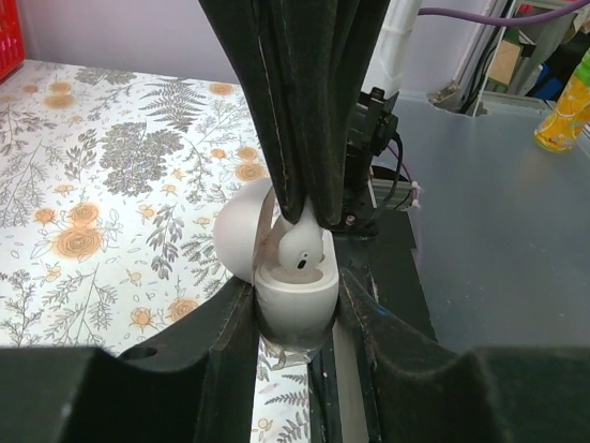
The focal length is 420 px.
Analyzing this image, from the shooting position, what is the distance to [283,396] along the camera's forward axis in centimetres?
35.2

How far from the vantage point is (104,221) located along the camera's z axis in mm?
458

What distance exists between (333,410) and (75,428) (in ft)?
1.157

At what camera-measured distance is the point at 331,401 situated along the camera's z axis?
35.6cm

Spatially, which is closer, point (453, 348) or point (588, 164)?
point (453, 348)

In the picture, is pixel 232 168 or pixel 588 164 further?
pixel 588 164

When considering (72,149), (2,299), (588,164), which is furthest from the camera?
(588,164)

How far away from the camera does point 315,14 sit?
8.7cm

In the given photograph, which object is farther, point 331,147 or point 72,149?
point 72,149

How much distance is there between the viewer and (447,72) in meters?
0.762

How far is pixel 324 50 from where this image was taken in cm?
9.1

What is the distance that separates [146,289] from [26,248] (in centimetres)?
13.2

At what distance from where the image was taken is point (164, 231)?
462mm

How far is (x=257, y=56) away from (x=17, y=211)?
46.1cm

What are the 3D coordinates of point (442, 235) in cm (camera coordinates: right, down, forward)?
(18.5, 1.7, 52.4)

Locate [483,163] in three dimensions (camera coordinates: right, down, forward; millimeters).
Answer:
(296, -91, 652)

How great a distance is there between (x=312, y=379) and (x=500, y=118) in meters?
0.633

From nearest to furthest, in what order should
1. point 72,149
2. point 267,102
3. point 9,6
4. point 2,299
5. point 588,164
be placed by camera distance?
point 267,102
point 2,299
point 72,149
point 9,6
point 588,164

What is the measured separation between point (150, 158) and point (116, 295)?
21.2 centimetres

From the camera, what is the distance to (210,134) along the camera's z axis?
0.600 meters

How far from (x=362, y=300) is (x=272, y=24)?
0.069m

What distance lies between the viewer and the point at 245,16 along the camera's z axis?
89mm

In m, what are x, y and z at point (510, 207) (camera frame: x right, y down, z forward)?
(0.303, -0.020, 0.583)
